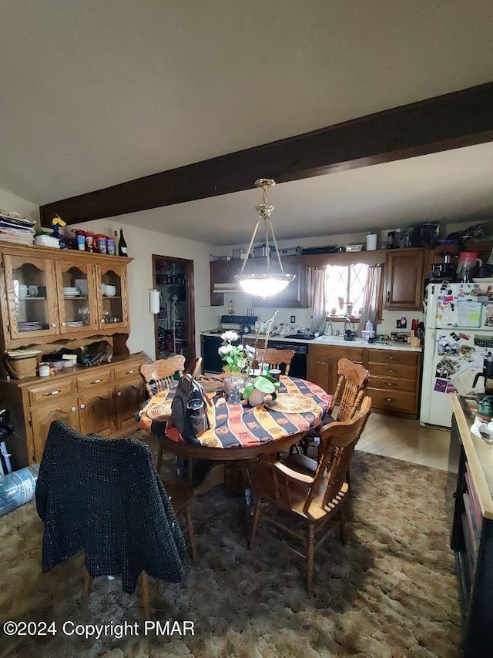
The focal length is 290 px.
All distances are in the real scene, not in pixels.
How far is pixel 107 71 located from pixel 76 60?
126 millimetres

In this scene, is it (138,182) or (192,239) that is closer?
(138,182)

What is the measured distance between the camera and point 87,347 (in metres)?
3.13

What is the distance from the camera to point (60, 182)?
7.86 feet

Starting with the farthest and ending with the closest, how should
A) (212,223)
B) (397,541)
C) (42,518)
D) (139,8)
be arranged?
(212,223), (397,541), (42,518), (139,8)

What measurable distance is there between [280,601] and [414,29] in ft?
8.06

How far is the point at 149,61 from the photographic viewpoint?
1.27 m

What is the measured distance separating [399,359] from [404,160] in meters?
2.32

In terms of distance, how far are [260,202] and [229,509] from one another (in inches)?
99.9

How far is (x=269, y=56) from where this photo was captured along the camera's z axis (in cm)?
120

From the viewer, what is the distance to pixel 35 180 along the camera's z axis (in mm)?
2395

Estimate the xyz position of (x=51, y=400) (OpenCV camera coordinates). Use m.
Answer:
(-1.64, 0.60, 2.49)

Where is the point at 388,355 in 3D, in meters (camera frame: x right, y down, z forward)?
(1.72, 0.32, 3.57)

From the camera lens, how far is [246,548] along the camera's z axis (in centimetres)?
174

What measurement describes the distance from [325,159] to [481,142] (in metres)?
0.69

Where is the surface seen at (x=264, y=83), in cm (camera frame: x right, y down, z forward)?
(8, -111, 133)

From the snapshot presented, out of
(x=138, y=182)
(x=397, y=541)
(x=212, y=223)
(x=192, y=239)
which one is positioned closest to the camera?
(x=397, y=541)

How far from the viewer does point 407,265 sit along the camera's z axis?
3.62m

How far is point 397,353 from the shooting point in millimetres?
3525

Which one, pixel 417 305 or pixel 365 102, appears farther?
pixel 417 305

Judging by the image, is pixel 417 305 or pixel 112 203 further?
pixel 417 305

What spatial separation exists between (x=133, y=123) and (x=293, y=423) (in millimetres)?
1961

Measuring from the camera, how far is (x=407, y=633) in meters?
1.31
